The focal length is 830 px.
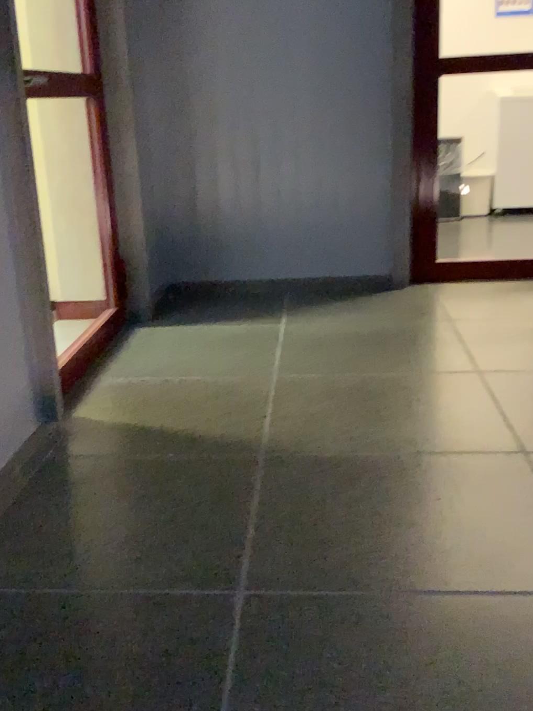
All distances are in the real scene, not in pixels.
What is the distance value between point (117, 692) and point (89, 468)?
953 mm

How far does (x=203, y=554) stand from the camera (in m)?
1.89

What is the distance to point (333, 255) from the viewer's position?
4.24m

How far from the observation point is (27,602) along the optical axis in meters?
1.72

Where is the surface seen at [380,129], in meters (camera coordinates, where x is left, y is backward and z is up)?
(-0.55, -4.01, 1.09)

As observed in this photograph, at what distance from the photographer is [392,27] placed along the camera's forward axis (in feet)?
12.6

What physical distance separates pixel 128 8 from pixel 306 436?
2.50 meters

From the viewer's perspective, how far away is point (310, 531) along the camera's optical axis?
1.97 meters

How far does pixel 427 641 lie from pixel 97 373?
188 cm

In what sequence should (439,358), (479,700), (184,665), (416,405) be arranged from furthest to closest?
(439,358) → (416,405) → (184,665) → (479,700)

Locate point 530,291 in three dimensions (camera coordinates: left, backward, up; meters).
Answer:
(-1.26, -4.02, 0.31)

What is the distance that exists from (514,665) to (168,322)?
2590 millimetres

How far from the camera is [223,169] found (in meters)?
4.14

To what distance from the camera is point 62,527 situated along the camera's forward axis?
2.02 metres

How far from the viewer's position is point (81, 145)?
367cm

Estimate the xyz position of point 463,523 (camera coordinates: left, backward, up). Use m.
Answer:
(-0.46, -1.98, -0.39)

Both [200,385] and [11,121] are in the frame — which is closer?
[11,121]

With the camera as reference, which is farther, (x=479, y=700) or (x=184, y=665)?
(x=184, y=665)

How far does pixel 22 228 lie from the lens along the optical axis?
2.37m

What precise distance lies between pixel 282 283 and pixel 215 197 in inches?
22.0

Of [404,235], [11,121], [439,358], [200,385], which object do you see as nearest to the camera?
[11,121]

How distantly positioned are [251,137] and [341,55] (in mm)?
581

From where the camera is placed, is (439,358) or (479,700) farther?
(439,358)
